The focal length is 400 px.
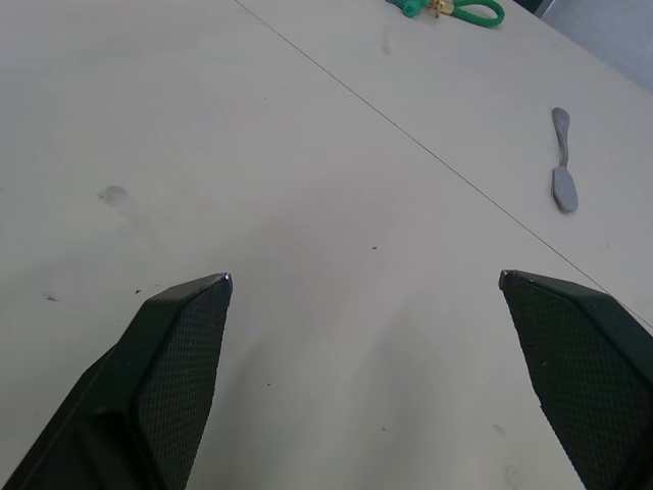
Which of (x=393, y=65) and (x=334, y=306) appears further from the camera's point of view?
(x=393, y=65)

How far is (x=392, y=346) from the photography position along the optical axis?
0.15 meters

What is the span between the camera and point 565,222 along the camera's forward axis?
24.8 cm

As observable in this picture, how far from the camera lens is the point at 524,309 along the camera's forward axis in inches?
3.63

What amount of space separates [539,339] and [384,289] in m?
0.08

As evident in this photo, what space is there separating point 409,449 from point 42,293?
123 mm

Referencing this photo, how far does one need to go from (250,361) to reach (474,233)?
13.9 cm

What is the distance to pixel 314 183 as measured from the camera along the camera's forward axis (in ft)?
0.63

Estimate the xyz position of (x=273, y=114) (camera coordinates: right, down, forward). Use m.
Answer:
(-0.028, -0.067, 0.211)

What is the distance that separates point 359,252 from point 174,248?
7.6 centimetres

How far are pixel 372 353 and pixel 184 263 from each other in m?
0.07

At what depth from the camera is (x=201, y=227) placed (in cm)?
15.3

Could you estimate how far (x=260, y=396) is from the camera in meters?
0.12

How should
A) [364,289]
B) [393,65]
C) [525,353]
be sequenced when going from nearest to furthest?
1. [525,353]
2. [364,289]
3. [393,65]

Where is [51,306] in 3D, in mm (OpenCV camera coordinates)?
(-81, 19, 116)

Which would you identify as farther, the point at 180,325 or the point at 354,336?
the point at 354,336

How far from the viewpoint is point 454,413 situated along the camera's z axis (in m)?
0.14

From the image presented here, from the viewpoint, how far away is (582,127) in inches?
14.05

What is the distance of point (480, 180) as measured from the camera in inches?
9.66

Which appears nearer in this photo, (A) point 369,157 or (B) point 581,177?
(A) point 369,157

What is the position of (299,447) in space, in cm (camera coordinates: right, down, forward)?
(-0.8, 6.1, 11.8)

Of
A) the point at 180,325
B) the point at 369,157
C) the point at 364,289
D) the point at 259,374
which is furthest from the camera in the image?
the point at 369,157

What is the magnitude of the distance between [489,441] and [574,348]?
0.08m
